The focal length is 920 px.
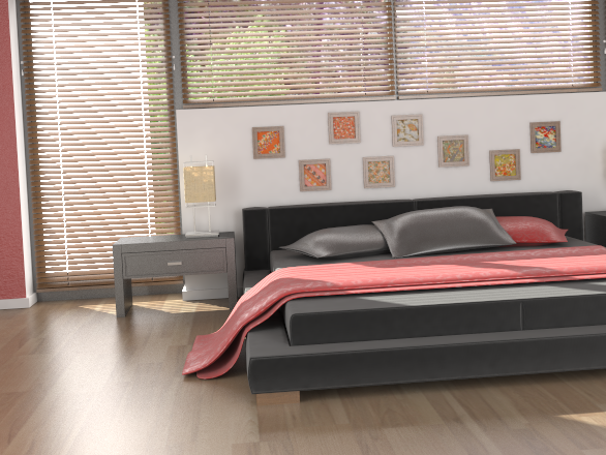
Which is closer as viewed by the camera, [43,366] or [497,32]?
[43,366]

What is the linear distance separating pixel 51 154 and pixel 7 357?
6.10 ft

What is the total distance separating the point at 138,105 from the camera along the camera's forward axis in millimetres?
6039

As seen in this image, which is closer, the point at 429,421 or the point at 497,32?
the point at 429,421

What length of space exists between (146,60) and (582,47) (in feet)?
9.72

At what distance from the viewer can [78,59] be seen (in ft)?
19.6

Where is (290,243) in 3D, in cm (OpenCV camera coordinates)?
(-8, 10, 567)

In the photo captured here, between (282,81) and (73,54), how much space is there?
54.0 inches

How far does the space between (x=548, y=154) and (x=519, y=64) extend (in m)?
0.71

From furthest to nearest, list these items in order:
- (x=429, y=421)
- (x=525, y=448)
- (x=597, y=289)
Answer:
1. (x=597, y=289)
2. (x=429, y=421)
3. (x=525, y=448)

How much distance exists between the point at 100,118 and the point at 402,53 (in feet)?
6.74

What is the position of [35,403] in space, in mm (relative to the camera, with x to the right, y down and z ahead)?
(-1041, 685, 3648)

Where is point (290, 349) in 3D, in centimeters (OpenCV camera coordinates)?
(-5, 46, 352)

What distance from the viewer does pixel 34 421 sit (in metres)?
3.41

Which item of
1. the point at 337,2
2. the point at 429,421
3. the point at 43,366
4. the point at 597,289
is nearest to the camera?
the point at 429,421

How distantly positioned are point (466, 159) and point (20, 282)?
294 cm

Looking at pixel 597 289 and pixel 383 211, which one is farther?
pixel 383 211

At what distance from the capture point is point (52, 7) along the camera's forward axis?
19.5ft

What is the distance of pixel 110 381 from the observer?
3935 mm

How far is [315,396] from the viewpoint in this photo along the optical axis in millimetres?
3536

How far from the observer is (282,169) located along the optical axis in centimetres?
581

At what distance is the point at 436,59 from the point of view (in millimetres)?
6097

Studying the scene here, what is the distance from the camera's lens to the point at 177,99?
6.02 meters
